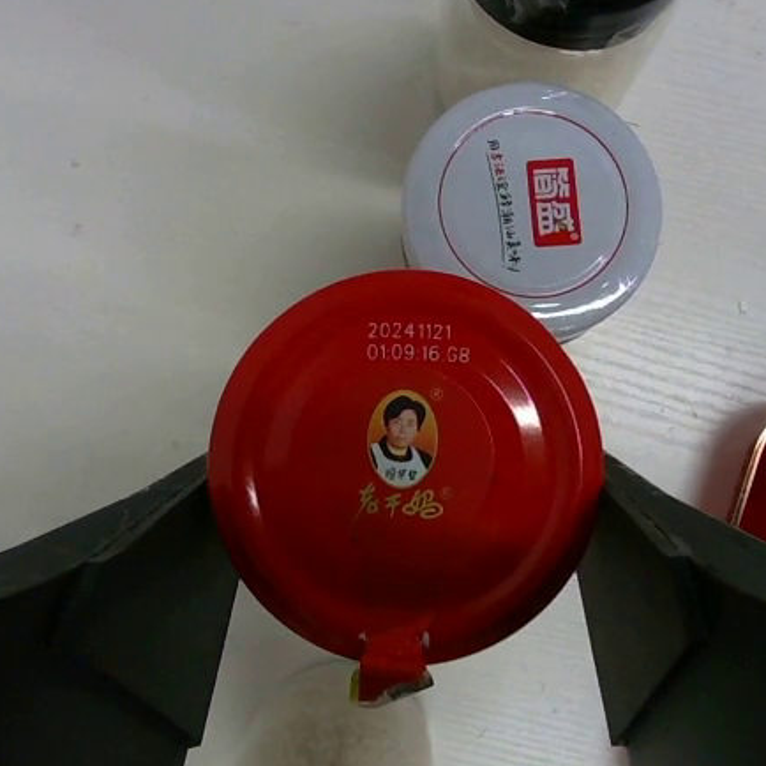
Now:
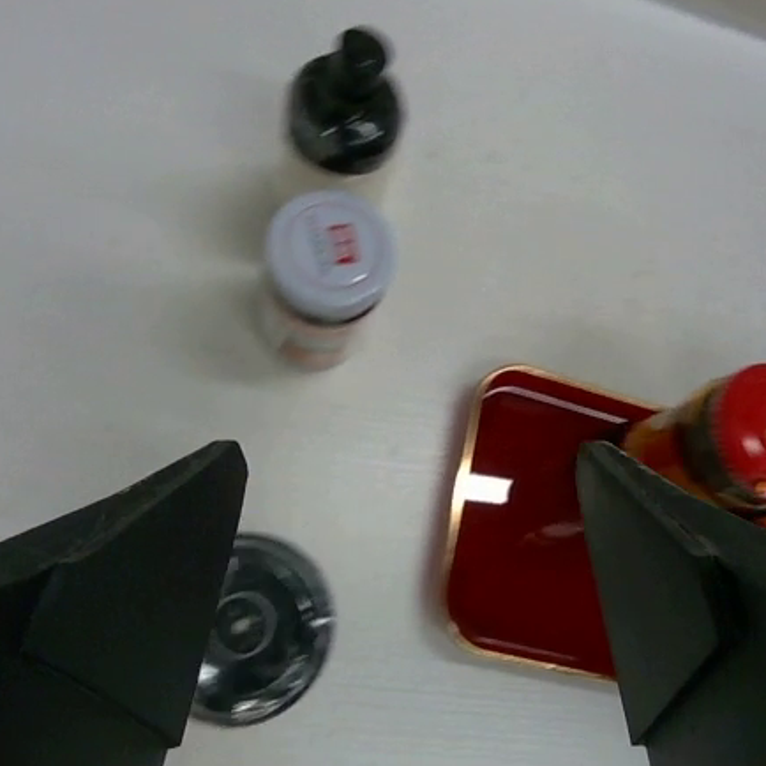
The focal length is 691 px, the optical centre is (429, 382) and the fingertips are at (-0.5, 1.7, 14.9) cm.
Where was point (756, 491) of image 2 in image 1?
out of view
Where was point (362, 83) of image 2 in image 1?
out of view
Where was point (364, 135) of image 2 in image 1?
out of view
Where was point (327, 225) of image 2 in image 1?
[525, 160]
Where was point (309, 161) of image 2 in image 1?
[501, 24]
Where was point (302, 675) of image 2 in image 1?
out of view
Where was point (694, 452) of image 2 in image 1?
out of view
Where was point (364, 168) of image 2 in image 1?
[606, 37]
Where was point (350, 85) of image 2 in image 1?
out of view
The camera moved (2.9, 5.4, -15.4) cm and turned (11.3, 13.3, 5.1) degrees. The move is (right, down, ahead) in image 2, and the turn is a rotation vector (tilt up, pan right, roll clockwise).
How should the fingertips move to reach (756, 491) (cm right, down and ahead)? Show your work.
Match in image 1: out of view, so can't triangulate
Estimated depth ≈ 29.8 cm
Right of the camera = (x - centre x) · depth / focal length = (756 - 429) · 29.8 / 691 = 14.1 cm
Down from the camera = (y - centre y) · depth / focal length = (491 - 382) · 29.8 / 691 = 4.7 cm
From the fingertips = (right, down, depth) - fingertips = (14.1, 4.7, 29.8) - (-0.5, 1.7, 14.9) = (14.6, 3.0, 14.9) cm
Between the fingers? no
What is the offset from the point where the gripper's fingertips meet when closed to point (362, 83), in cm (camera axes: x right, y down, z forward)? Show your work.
Match in image 1: out of view, so can't triangulate
Estimated depth ≈ 31.0 cm
Right of the camera = (x - centre x) · depth / focal length = (362 - 429) · 31.0 / 691 = -3.0 cm
Down from the camera = (y - centre y) · depth / focal length = (83 - 382) · 31.0 / 691 = -13.4 cm
From the fingertips = (right, down, depth) - fingertips = (-3.0, -13.4, 31.0) - (-0.5, 1.7, 14.9) = (-2.5, -15.1, 16.1) cm
Between the fingers? no
